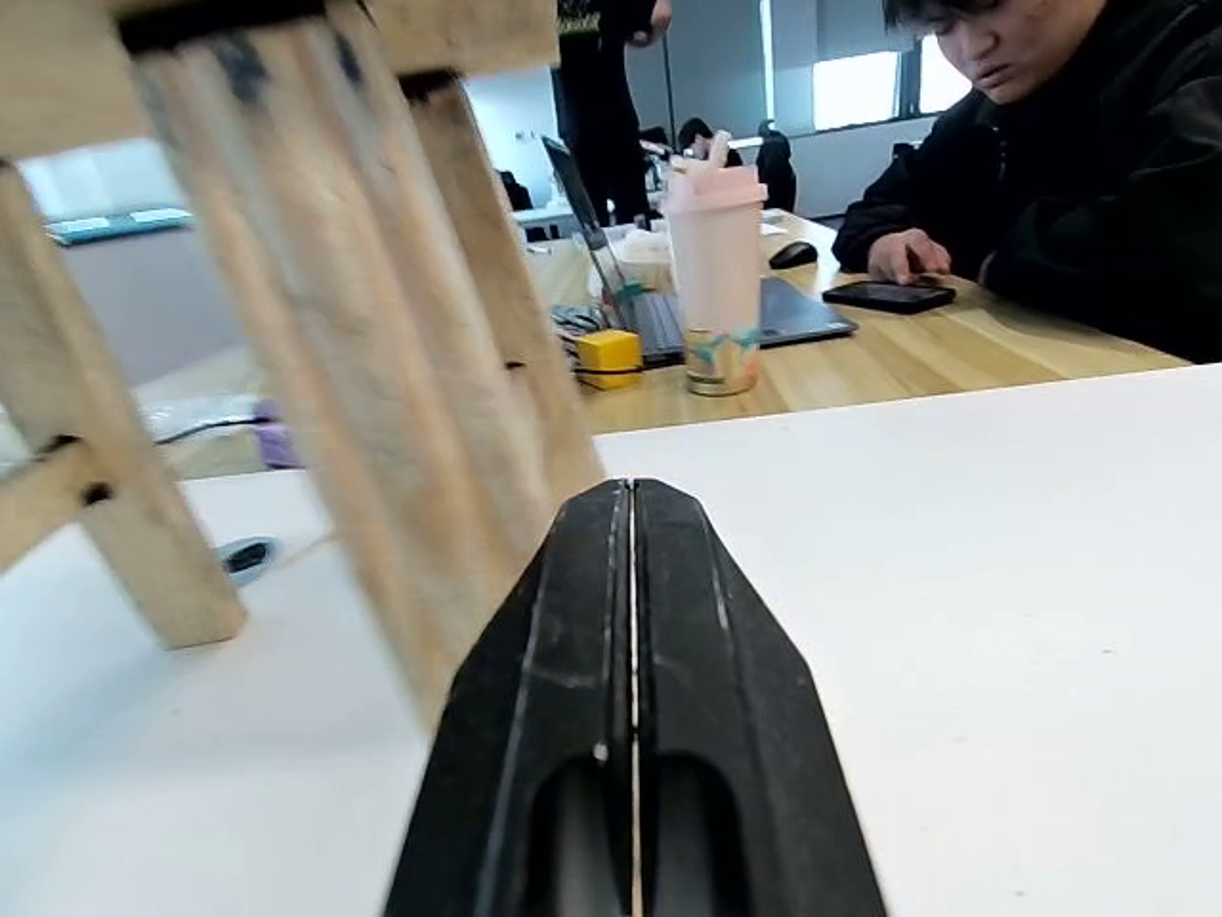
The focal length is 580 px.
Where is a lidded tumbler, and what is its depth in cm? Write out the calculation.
Position in the image: (718, 274)
Edges: (673, 264), (760, 264)
Size in the image = 760 − 673 = 87 px
Physical size ≈ 7.6 cm
Distance from the camera = focal length × physical size / size in the image = 580 × 7.6 / 87 = 50.7 cm
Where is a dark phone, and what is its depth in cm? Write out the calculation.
Position in the image: (894, 293)
Edges: (825, 293), (949, 302)
Size in the image = √((949 − 825)² + (302 − 293)²) = 124 px
Physical size ≈ 15.3 cm
Distance from the camera = focal length × physical size / size in the image = 580 × 15.3 / 124 = 71.6 cm
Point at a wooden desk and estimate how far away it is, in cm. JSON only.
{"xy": [1012, 354], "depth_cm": 51.4}
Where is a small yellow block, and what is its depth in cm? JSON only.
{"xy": [611, 354], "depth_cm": 57.8}
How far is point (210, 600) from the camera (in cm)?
28.4
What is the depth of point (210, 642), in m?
0.294
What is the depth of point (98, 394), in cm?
22.9
